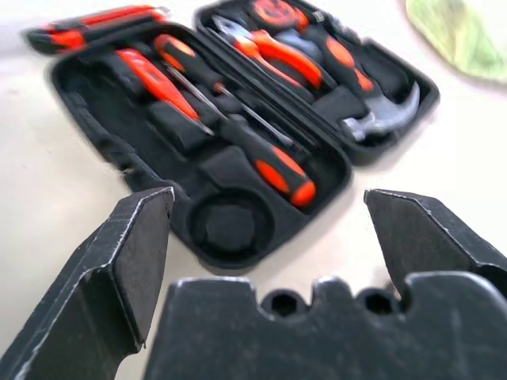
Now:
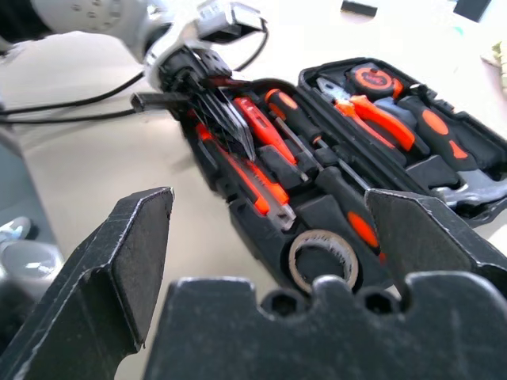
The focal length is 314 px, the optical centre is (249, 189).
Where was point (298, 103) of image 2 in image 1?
[194, 48]
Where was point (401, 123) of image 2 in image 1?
[306, 58]
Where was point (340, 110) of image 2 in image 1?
[241, 51]
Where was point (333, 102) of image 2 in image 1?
[233, 43]
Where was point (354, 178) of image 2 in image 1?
[262, 124]
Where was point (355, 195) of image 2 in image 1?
[263, 142]
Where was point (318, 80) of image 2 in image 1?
[215, 19]
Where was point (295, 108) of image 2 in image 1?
[191, 54]
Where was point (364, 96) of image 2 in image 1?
[265, 31]
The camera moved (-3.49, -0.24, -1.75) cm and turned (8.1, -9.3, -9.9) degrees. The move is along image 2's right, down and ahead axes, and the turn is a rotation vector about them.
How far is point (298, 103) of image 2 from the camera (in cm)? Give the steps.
Match in image 1: (194, 48)
Lens distortion: small
Corrected for the turn = (194, 48) rotated by (-8.1, 9.3, 9.9) degrees = (267, 97)
Parallax in x = 267 - 298 = -31 px
Pixels from centre = 267 - 249 = 18 px
Depth = (focal length * move right - pixels from centre * move ahead) / parallax = (314 * (-3.49) - 18 * (-1.75)) / (-31) = (-1095.86 - (-31.5)) / (-31) = -1064.36 / (-31) = 34.3 cm
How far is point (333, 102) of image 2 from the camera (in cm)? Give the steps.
Match in image 1: (233, 43)
Lens distortion: small
Corrected for the turn = (233, 43) rotated by (-8.1, 9.3, 9.9) degrees = (304, 96)
Parallax in x = 304 - 333 = -29 px
Pixels from centre = 304 - 249 = 55 px
Depth = (focal length * move right - pixels from centre * move ahead) / parallax = (314 * (-3.49) - 55 * (-1.75)) / (-29) = (-1095.86 - (-96.25)) / (-29) = -999.61 / (-29) = 34.5 cm
